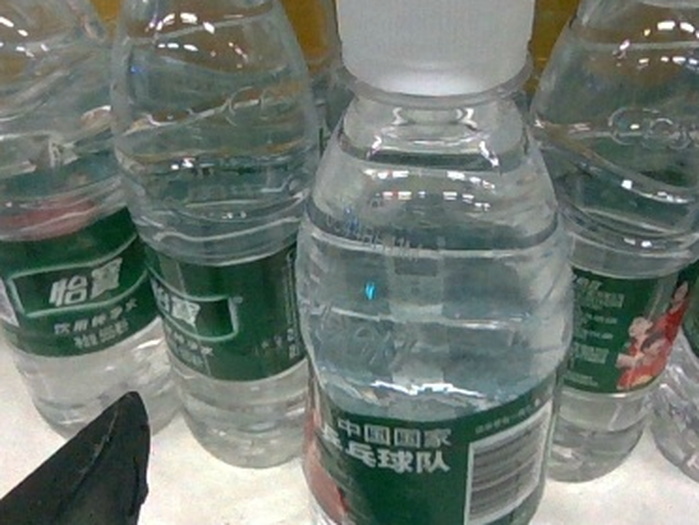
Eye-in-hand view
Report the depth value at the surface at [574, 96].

about 20.7 centimetres

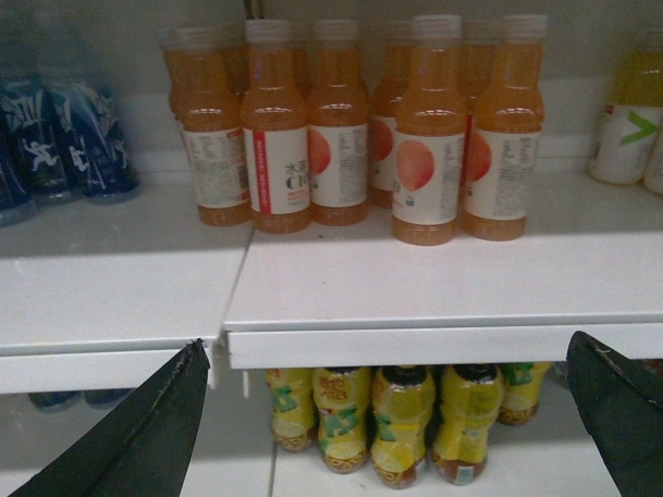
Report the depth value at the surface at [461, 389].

about 44.7 centimetres

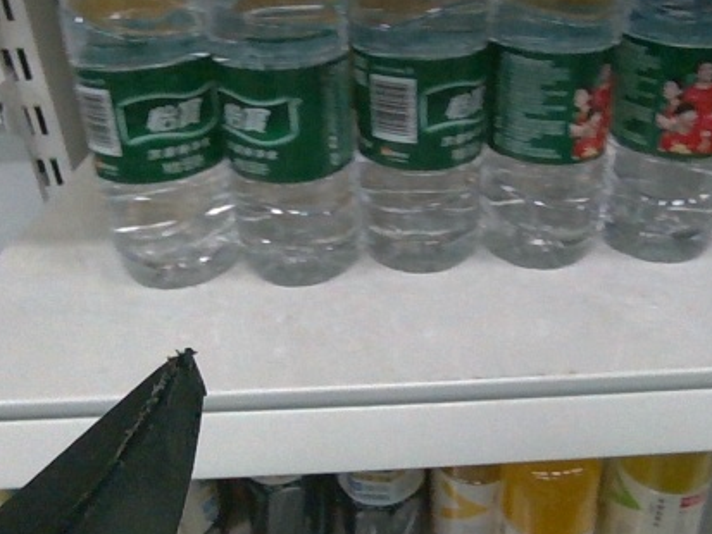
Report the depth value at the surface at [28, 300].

about 37.0 centimetres

